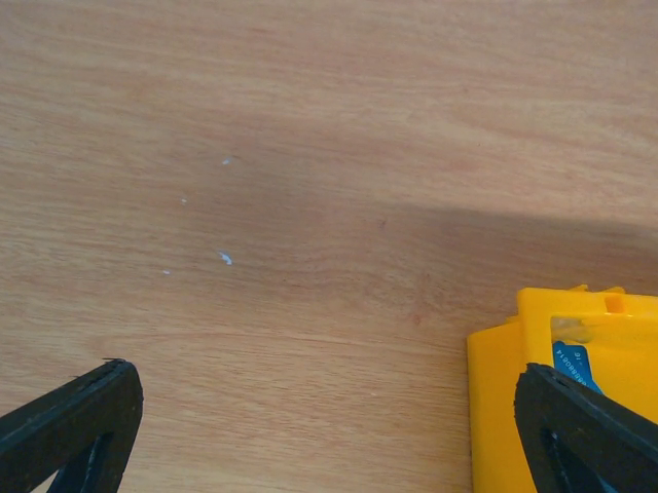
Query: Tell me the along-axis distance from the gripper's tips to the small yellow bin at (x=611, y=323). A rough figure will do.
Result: 6 cm
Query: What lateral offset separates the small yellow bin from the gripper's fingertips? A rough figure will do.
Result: right 11 cm
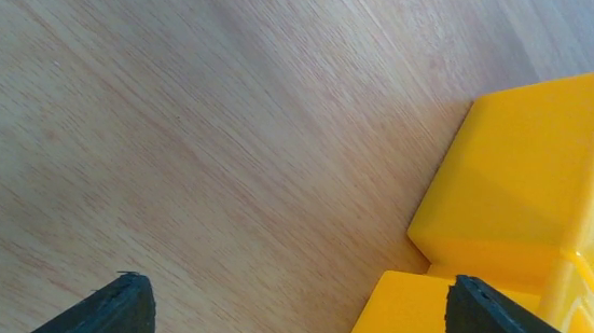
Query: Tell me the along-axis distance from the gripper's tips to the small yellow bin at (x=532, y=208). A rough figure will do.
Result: 6 cm
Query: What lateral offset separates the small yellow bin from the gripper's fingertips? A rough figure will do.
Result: right 8 cm
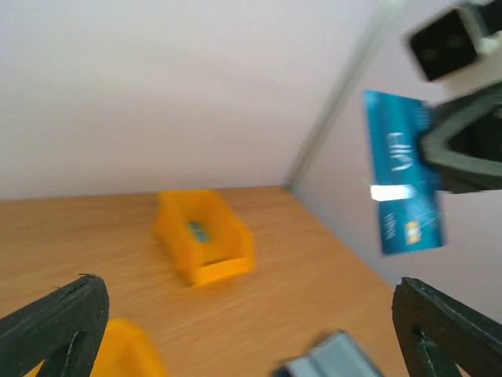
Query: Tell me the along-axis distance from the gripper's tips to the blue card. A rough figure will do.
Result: 8 cm
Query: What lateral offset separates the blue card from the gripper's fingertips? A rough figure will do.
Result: right 8 cm
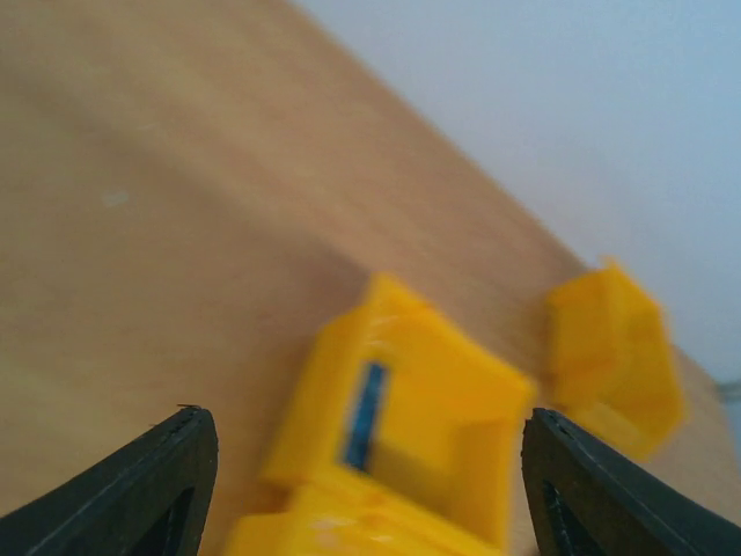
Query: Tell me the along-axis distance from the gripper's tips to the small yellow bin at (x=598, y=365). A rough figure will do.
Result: 28 cm
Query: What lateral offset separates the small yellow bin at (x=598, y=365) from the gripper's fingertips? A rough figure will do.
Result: right 21 cm
